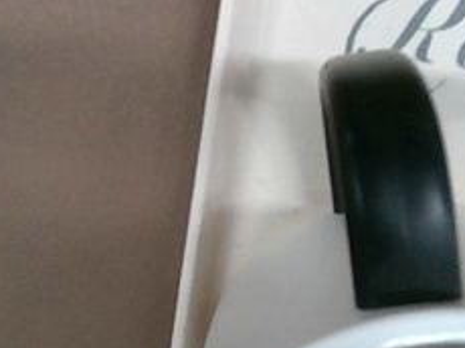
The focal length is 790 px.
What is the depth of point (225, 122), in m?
0.182
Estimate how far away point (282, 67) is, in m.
0.182
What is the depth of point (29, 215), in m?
0.196
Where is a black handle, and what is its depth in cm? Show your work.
Position in the image: (391, 185)
Opposite edges: (331, 186), (448, 171)
Apparent span = √((448 - 331)² + (186 - 171)²) = 118 px
Actual span ≈ 1.7 cm
Depth = focal length · actual span / apparent span = 790 · 1.7 / 118 = 11.4 cm
